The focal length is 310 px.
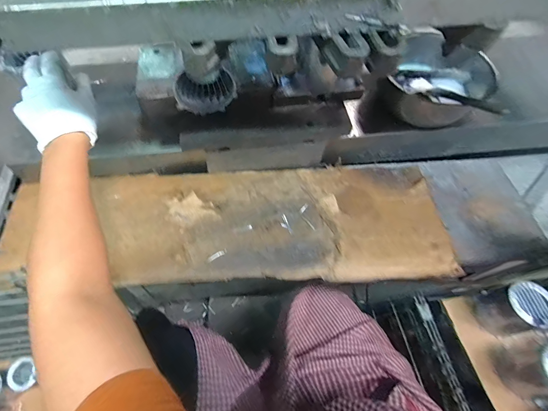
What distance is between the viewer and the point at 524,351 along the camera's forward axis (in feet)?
2.25

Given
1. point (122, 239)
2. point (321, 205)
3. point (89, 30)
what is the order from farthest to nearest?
point (321, 205) → point (122, 239) → point (89, 30)

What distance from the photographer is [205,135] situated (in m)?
0.50

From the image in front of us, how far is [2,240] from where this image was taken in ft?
1.60

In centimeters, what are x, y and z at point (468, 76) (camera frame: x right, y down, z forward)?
(35.0, -23.6, 61.2)

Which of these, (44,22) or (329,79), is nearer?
(44,22)

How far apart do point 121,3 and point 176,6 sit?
0.05m

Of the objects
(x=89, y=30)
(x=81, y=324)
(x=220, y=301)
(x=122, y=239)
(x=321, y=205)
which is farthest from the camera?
(x=220, y=301)

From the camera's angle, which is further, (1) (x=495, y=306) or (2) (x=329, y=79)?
(1) (x=495, y=306)

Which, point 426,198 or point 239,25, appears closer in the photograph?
point 239,25

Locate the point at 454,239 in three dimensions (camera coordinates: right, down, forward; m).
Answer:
(0.290, 0.055, 0.542)

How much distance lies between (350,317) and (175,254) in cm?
37.1

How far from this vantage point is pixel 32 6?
242mm

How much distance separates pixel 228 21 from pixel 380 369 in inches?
21.42

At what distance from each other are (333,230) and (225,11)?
362 millimetres

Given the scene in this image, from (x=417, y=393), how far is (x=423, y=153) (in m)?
0.44

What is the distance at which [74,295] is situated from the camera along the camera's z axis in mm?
260

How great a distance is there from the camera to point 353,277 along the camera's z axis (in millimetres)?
498

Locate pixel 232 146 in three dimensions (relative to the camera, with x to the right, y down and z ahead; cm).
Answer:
(-7.2, -9.9, 52.3)

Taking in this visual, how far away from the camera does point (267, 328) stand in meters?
1.07

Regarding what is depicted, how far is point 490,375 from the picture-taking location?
2.216 feet

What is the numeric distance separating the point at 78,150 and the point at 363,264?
43.3 centimetres

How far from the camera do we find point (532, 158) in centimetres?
71.5
